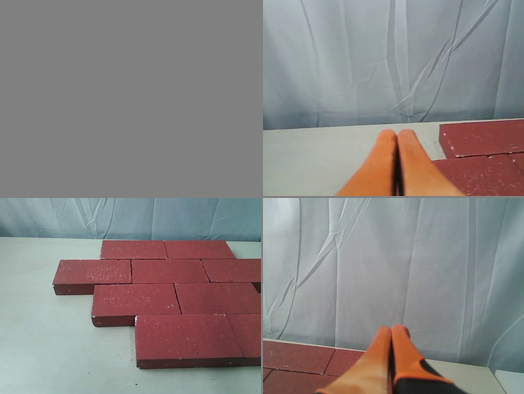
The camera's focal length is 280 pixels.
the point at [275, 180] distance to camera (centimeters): 59.2
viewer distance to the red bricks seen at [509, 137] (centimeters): 64.8
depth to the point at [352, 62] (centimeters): 72.9
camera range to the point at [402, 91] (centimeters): 78.6
